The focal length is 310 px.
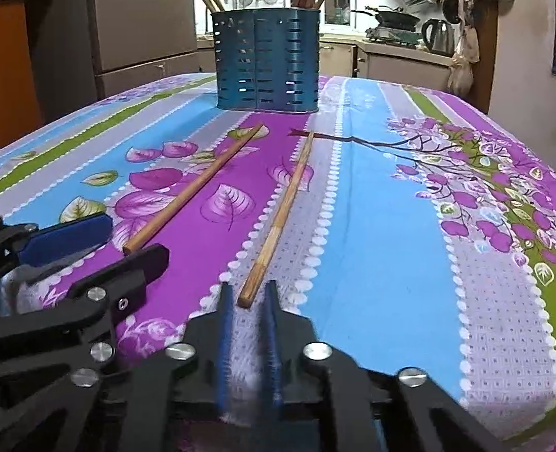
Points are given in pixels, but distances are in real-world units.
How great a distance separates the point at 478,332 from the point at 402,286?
0.046 m

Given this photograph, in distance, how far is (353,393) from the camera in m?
0.067

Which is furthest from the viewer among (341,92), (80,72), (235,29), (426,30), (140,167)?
(426,30)

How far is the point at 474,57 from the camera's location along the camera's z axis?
3.482 feet

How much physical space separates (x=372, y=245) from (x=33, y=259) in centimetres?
17.9

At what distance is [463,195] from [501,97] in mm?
1323

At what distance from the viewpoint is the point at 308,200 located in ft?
0.683

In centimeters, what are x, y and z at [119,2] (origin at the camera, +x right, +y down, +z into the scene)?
(-46.5, -67.4, 68.1)

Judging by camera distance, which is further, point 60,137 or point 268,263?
point 60,137

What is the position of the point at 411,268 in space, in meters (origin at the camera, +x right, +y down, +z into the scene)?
(0.070, 0.023, 0.154)

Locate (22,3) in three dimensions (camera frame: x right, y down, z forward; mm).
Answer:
(-768, -680, 529)

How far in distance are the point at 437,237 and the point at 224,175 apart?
0.160 m

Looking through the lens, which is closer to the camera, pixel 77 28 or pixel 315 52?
pixel 315 52

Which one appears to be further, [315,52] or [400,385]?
[315,52]

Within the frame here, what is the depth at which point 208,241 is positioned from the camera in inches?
6.71

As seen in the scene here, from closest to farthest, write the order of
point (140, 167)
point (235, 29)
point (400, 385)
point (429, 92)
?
point (400, 385) < point (140, 167) < point (235, 29) < point (429, 92)

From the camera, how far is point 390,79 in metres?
1.415

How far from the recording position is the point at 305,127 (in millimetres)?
342

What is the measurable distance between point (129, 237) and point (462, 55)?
1.536m

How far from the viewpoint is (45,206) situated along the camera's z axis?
19.8cm

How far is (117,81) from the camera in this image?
792mm

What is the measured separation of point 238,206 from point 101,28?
2.810 ft

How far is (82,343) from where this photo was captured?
0.084m
